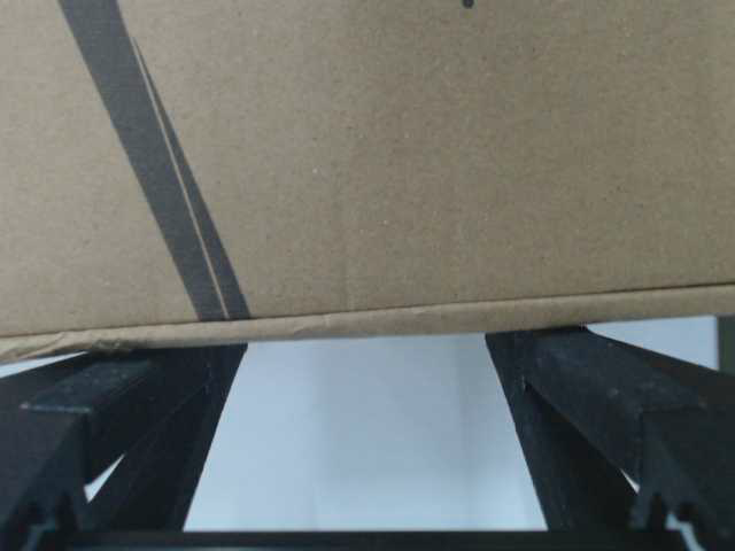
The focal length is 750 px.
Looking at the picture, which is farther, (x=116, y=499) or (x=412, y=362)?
(x=412, y=362)

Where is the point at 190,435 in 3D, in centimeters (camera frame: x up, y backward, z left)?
(-2.6, -12.8, 3.0)

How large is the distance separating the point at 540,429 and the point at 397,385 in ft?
0.450

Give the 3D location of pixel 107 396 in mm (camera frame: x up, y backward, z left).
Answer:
(-14, -94, 32)

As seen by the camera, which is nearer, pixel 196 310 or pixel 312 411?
pixel 196 310

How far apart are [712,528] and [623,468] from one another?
0.015 metres

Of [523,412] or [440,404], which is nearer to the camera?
[523,412]

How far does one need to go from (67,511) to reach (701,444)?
0.228ft

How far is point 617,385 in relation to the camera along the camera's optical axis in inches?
3.72

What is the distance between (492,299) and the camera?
11.4 centimetres

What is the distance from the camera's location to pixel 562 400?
0.111 metres

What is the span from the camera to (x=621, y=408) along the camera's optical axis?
0.089m

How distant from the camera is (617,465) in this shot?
0.092 meters

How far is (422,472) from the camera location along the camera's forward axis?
0.869ft

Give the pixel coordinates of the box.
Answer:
(402, 150)

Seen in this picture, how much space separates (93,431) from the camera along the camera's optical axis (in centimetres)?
9.0

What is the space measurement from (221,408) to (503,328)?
0.192 feet

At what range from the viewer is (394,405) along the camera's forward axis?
0.263 m
